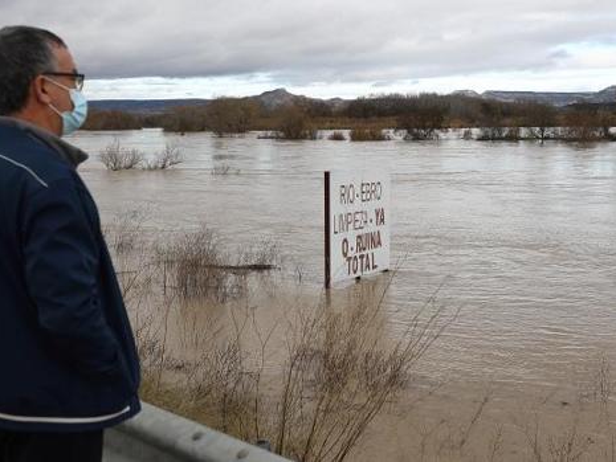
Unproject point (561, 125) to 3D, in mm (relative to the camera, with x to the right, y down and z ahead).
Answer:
(18708, -7839, 63222)

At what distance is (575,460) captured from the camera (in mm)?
5380

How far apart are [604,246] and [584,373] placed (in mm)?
7644

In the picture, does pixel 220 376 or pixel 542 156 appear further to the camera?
pixel 542 156

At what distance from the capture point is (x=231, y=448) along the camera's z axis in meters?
2.70

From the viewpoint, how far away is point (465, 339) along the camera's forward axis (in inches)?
341

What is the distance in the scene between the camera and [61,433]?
2.33 m

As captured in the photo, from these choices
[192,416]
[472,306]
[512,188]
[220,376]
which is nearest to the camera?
[192,416]

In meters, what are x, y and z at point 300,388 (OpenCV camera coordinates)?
(-0.06, 1.14, 6.27)

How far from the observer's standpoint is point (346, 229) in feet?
35.0

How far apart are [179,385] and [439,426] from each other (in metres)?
1.87

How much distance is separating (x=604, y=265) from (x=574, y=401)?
6624 mm

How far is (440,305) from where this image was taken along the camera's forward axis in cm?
1031

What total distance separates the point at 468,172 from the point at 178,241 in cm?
1968

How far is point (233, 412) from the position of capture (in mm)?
5354

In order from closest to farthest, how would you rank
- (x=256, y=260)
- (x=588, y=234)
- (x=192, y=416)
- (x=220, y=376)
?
(x=192, y=416)
(x=220, y=376)
(x=256, y=260)
(x=588, y=234)

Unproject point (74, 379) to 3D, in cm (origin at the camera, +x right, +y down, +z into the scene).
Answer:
(-62, 39, 232)

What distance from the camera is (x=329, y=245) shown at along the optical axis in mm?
10514

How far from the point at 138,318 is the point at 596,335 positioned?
15.6ft

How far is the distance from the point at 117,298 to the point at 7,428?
44 centimetres

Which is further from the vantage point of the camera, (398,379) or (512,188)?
(512,188)

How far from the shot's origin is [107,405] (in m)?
2.36
